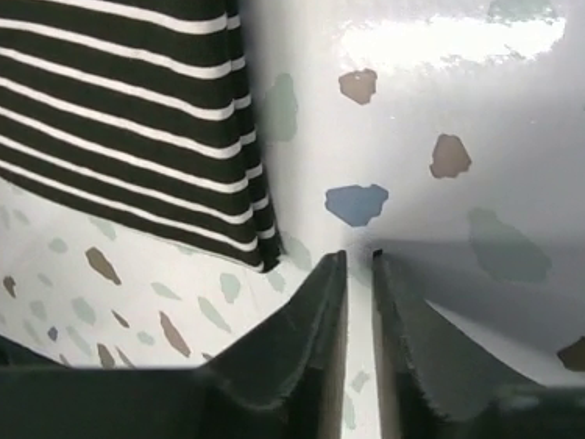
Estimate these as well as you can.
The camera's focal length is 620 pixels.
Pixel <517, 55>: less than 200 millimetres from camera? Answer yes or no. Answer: Yes.
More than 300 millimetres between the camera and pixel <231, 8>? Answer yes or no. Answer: No.
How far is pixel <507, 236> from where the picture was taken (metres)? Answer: 0.122 metres.
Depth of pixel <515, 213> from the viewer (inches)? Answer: 4.7 inches.
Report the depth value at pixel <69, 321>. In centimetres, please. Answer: 30.7 centimetres.
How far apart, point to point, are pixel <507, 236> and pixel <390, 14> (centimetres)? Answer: 5.0 centimetres.
